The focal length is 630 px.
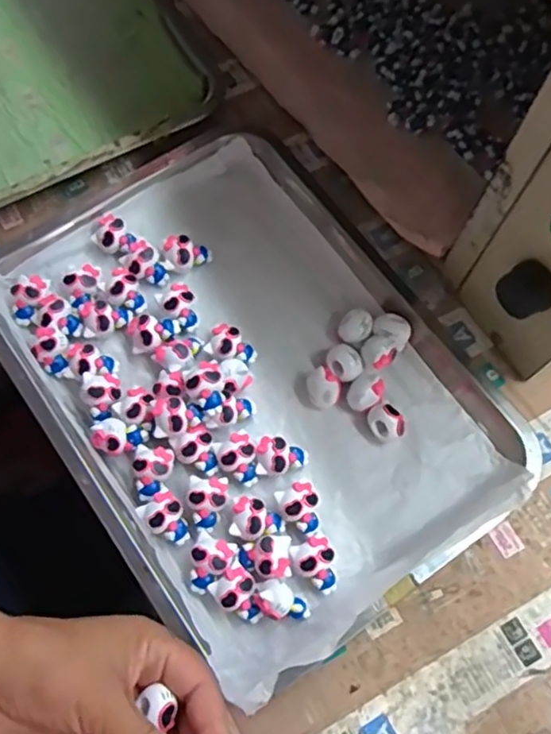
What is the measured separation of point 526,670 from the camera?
382 mm

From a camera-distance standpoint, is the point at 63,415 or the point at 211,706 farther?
the point at 63,415

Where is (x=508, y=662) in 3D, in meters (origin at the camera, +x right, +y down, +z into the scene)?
(0.142, 0.181, 0.383)

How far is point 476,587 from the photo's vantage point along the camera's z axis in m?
0.398

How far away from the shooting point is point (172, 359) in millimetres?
421

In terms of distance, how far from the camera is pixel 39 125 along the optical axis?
51.2cm

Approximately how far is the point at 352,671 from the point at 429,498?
0.386 ft

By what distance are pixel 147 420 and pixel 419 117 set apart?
0.315 meters

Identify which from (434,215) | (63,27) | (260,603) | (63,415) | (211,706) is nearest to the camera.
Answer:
(211,706)

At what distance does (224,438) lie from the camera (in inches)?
16.32

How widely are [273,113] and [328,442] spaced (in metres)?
0.272

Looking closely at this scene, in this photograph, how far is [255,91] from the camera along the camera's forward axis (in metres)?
0.529

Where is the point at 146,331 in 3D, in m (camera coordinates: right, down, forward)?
(-0.086, -0.023, 0.422)

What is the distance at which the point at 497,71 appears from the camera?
523mm

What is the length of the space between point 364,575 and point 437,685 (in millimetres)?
77

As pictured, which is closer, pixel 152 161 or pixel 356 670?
pixel 356 670

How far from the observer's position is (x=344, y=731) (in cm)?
36.1

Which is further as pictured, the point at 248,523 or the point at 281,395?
the point at 281,395

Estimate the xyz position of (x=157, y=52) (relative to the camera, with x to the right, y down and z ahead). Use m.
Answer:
(-0.097, -0.257, 0.533)

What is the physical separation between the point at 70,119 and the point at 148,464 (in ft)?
0.981

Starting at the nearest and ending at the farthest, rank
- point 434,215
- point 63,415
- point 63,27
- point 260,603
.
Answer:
point 260,603 → point 63,415 → point 434,215 → point 63,27

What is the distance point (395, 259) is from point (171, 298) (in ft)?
0.561

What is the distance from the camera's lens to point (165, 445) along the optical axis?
0.402 meters
